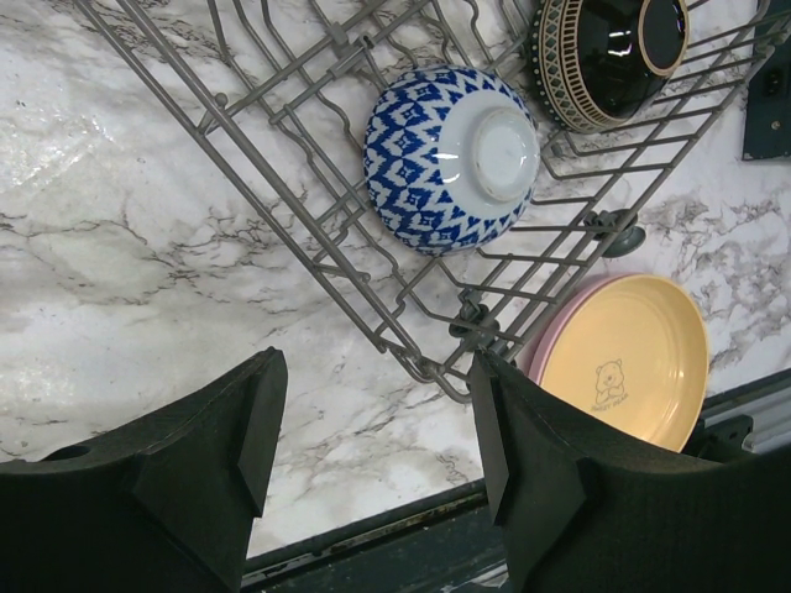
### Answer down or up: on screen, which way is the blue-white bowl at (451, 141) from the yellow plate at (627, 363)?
Up

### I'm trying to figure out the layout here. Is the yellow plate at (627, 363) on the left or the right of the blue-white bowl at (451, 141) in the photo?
Right

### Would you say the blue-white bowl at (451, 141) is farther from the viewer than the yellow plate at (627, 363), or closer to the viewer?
Closer

